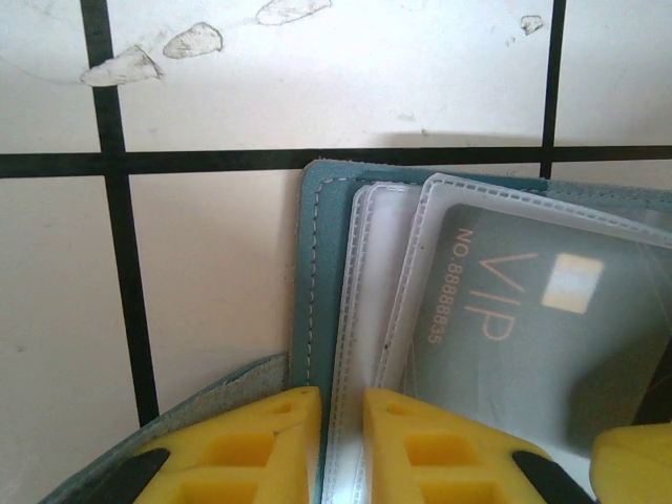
**how far away is the dark grey VIP card located at (526, 326) from the camera in this shot
Answer in centimetres. Just the number.**
10

**Compared with the point at (551, 200), is the white tiled counter located at (210, 84) closer to the camera?**
Yes

**Tell me how far into the scene the teal card holder located at (313, 282) sits, measured from the camera. Answer in centimetres. Just the number.**
9

